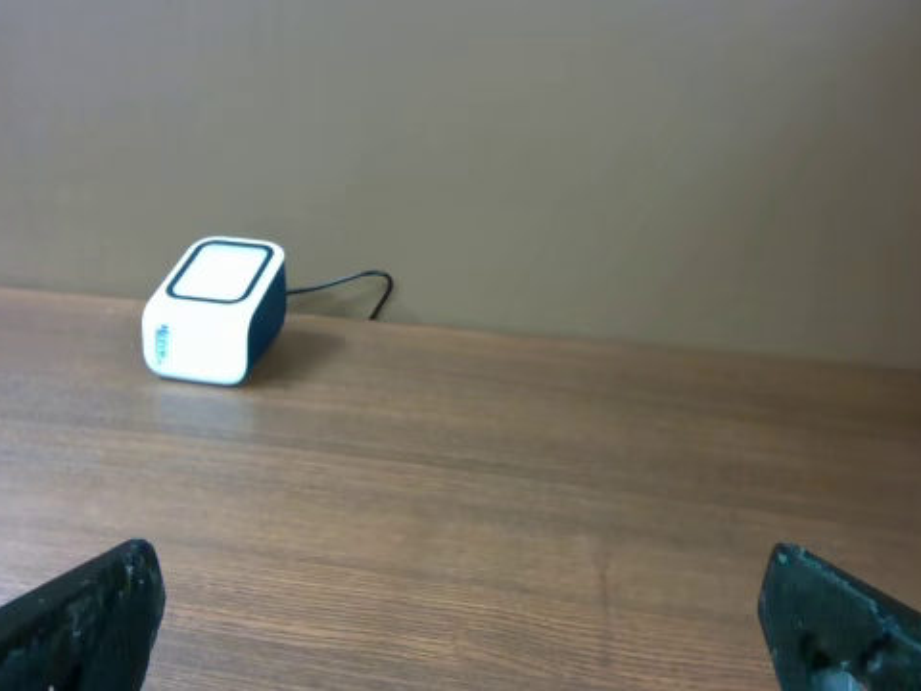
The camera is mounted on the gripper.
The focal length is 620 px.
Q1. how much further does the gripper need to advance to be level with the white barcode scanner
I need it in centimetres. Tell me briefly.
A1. Around 38.7 cm to go.

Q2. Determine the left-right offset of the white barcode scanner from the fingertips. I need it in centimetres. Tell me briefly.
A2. About 20.0 cm to the left, I think.

